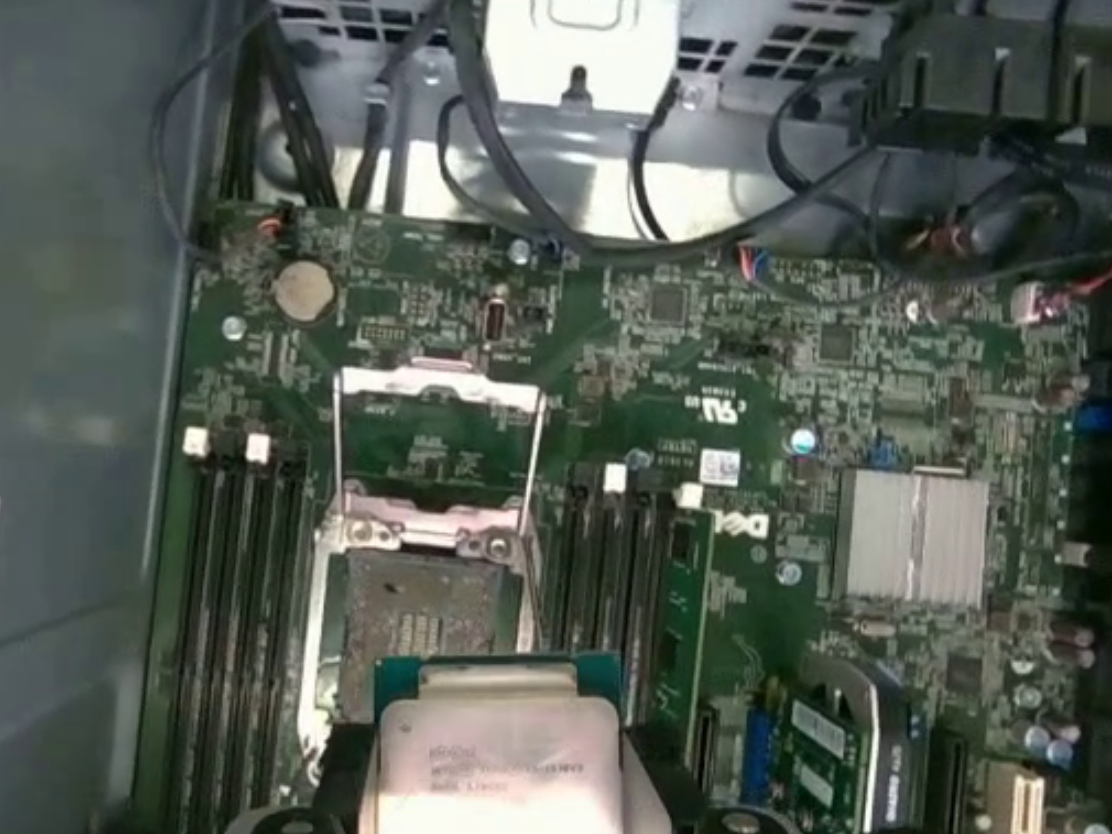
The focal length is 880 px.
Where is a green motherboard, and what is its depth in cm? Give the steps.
Pixel: (459, 443)
Endpoints: (162, 524), (1059, 577)
Span in the image = √((1059 − 162)² + (577 − 524)²) = 899 px
True span ≈ 30.1 cm
Distance = focal length × true span ÷ span in the image = 880 × 30.1 ÷ 899 = 29.5 cm
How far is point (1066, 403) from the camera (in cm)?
29.0
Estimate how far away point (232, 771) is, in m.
0.290
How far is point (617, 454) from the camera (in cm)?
29.4
